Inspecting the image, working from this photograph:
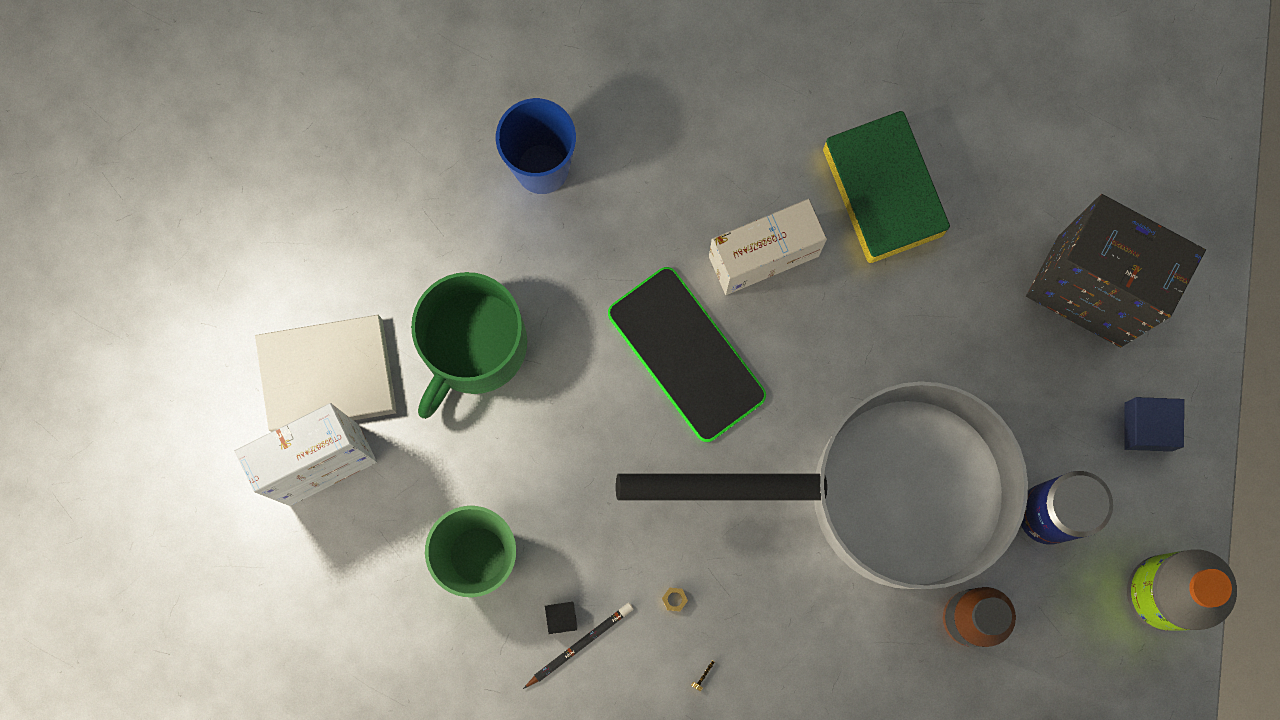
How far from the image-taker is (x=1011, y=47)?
6.001 feet

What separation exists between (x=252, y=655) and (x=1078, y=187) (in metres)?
0.825

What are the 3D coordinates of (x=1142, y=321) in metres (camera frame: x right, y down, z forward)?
(0.410, -0.031, 1.677)

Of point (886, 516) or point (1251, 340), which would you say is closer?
point (886, 516)

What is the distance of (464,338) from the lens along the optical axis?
1.789m

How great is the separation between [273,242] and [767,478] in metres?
0.488

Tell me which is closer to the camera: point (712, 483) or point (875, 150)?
point (712, 483)

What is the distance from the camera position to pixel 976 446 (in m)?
1.776

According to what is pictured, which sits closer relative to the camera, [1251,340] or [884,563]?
[884,563]

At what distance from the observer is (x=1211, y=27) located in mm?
1832

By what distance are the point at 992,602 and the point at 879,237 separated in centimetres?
33.1

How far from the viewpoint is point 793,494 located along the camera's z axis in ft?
5.505

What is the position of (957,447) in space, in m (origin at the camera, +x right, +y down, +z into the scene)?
(0.274, 0.076, 1.776)

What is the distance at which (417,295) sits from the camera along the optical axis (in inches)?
70.80

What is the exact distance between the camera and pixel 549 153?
1812 millimetres

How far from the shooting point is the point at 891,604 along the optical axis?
1.762m

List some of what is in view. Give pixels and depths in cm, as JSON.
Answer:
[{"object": "bottle", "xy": [1182, 590], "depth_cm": 163.8}, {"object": "cube", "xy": [561, 618], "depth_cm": 173.6}]

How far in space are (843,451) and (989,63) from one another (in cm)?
37.2
